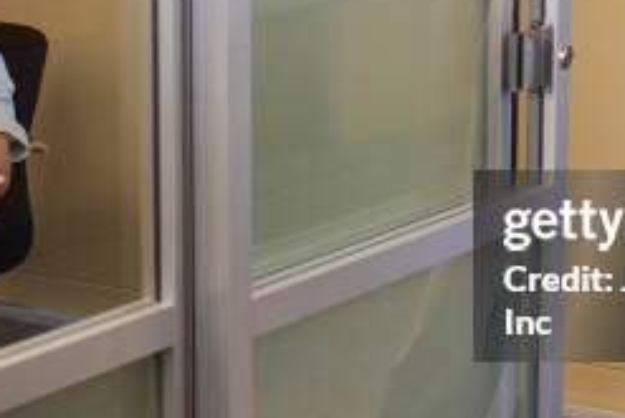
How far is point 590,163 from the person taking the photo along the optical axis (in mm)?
4335

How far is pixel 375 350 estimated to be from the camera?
313 centimetres

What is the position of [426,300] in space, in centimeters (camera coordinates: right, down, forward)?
(18, 14, 324)

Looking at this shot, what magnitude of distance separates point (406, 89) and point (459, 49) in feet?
0.56

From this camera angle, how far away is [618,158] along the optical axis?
4.30 m

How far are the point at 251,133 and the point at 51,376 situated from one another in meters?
0.45

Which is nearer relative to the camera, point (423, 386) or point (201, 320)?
point (201, 320)

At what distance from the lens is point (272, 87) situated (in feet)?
9.11

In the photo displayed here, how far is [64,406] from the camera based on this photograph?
2.54m

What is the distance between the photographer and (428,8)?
315 cm

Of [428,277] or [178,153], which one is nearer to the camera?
[178,153]

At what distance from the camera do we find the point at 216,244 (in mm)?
2672

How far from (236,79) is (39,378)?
463 millimetres

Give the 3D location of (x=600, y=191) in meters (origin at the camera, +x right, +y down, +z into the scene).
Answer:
(0.61, -0.04, 4.34)

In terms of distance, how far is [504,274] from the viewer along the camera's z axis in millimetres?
3422

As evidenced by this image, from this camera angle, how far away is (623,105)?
4.27 metres

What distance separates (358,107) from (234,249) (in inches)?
16.4

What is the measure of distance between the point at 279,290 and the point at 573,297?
181 cm

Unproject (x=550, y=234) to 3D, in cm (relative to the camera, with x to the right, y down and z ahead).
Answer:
(40, 4, 348)

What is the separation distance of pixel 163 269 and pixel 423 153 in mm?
670

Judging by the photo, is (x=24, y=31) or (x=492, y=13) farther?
(x=492, y=13)
